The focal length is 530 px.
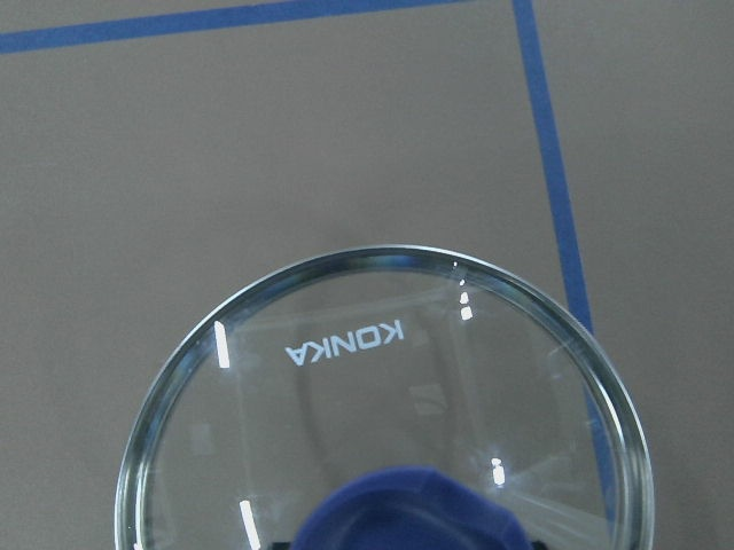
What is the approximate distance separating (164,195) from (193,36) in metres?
0.079

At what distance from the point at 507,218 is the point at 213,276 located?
0.143 m

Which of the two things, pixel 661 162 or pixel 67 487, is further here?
pixel 661 162

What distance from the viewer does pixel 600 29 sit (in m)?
0.268

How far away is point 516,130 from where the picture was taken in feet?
0.860

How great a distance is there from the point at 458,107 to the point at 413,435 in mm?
159

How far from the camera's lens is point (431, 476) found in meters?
0.154

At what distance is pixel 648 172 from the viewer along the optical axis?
0.264 m

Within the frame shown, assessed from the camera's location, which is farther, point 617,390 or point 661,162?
point 661,162

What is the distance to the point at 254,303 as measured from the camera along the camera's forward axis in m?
0.192

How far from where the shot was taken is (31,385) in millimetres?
242

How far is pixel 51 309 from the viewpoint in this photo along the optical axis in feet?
0.802

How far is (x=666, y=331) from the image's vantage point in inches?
10.21

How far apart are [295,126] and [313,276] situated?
0.317 ft

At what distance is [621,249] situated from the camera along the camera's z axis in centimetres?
26.1

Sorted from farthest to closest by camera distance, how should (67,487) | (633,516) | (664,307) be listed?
(664,307) > (67,487) > (633,516)

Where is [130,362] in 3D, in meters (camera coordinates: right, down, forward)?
(-0.109, 0.039, 0.245)

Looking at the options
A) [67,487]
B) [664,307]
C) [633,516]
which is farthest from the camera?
[664,307]

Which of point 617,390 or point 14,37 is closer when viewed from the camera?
point 617,390

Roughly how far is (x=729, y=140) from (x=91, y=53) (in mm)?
317

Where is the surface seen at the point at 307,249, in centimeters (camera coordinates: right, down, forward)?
(-2.8, -1.3, 25.2)

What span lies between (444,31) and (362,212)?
99mm

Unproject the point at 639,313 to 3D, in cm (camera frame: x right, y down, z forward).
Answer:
(13.3, 1.8, 25.9)
